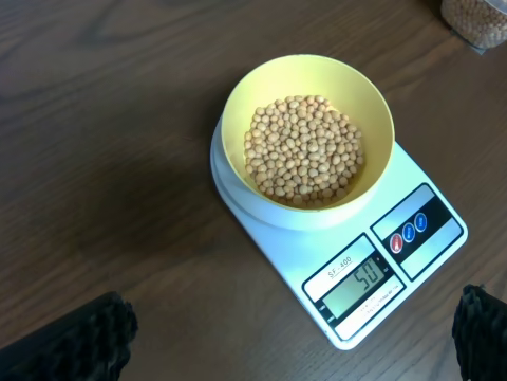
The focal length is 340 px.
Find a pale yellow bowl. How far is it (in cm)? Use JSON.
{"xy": [304, 74], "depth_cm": 26.7}
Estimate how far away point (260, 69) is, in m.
0.249
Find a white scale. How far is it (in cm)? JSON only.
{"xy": [353, 266], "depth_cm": 27.0}
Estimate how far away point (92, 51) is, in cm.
33.6
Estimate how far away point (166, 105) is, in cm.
32.4
